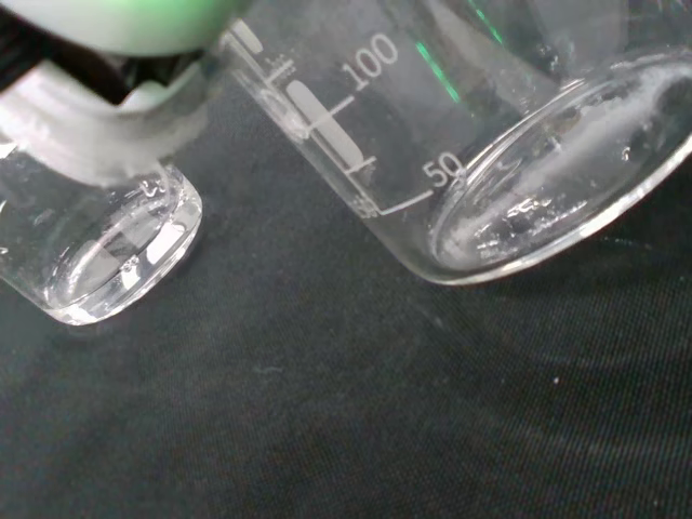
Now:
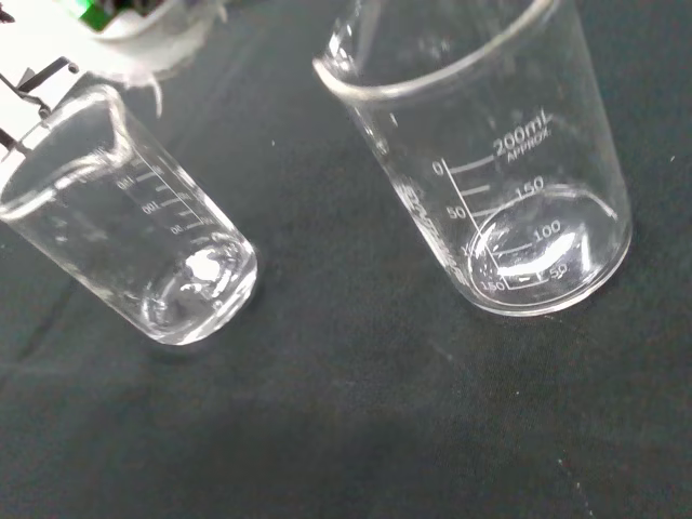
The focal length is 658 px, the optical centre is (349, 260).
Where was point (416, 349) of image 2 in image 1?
[386, 312]
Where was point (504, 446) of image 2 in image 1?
[517, 481]
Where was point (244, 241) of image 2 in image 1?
[187, 190]
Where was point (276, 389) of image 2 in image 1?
[177, 381]
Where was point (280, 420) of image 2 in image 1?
[169, 427]
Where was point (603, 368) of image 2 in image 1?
out of view
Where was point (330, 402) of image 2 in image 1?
[243, 399]
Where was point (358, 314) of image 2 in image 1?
[312, 267]
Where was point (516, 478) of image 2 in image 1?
out of view
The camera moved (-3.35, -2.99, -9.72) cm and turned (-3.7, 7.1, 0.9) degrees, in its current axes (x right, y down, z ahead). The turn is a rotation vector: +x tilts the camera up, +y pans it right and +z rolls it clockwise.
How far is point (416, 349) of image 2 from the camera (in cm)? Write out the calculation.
Same point in image 1: (386, 312)
Lens distortion: small
Without the rotation = (386, 312) rotated by (3.7, -7.1, -0.9) degrees = (305, 269)
Disparity in x = 305 − 416 = -111 px
Pixels from centre = 305 − 349 = -44 px
Depth = (focal length × move right − pixels from centre × move ahead) ÷ disparity = (658 × (-3.35) − (-44) × (-9.72)) ÷ (-111) = (-2204.3 − 427.68) ÷ (-111) = -2631.98 ÷ (-111) = 23.7 cm
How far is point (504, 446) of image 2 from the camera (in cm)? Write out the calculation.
Same point in image 1: (517, 481)
Lens distortion: small
Without the rotation = (517, 481) rotated by (3.7, -7.1, -0.9) degrees = (433, 428)
Disparity in x = 433 − 504 = -71 px
Pixels from centre = 433 − 349 = 84 px
Depth = (focal length × move right − pixels from centre × move ahead) ÷ disparity = (658 × (-3.35) − 84 × (-9.72)) ÷ (-71) = (-2204.3 − (-816.48)) ÷ (-71) = -1387.82 ÷ (-71) = 19.5 cm
